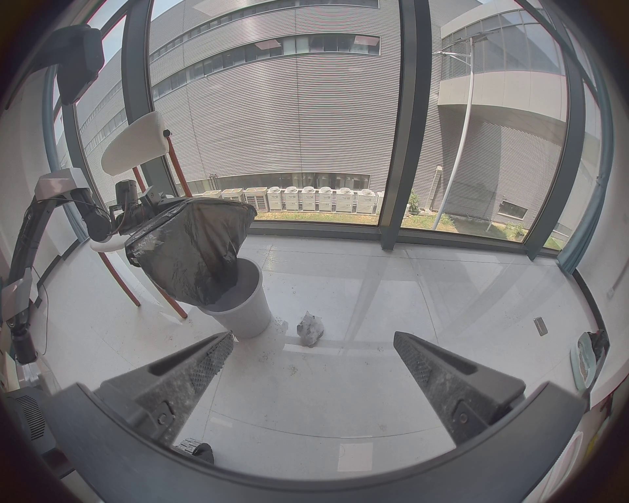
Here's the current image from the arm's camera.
- How far does the surface at (256, 356) lie from the point of view of this shot? Answer in millimetres. Tell me briefly.
- Somewhere near 314 millimetres.
- I'm trying to tell which is farther from the camera, the surface at (333, 344) or the surface at (254, 173). Tell me briefly.
- The surface at (254, 173) is the farther one.
- Say the depth of the surface at (337, 270). Answer in millimetres. Tell me briefly.
- Approximately 502 millimetres.
- Which is nearer to us in this shot, the surface at (322, 348) or the surface at (247, 251)? Tell me briefly.
- The surface at (322, 348) is nearer.
- Looking at this photo, what's the depth of the surface at (196, 177)? Answer in millimetres. Tell me briefly.
- The surface at (196, 177) sits about 571 millimetres away.
- I need the actual distance from the surface at (322, 348) to the surface at (256, 356), not the on-screen one. Answer in millimetres. Tell me briefly.
- About 141 millimetres, straight-line.
- Can you estimate how far the surface at (254, 173) is from the surface at (337, 270)? Answer in millimetres. Tell me briefly.
- Approximately 435 millimetres.
- Could you tell me how far apart the surface at (333, 344) and the surface at (247, 251) really are? Answer in millimetres. Tell me briefly.
- That's roughly 424 millimetres.
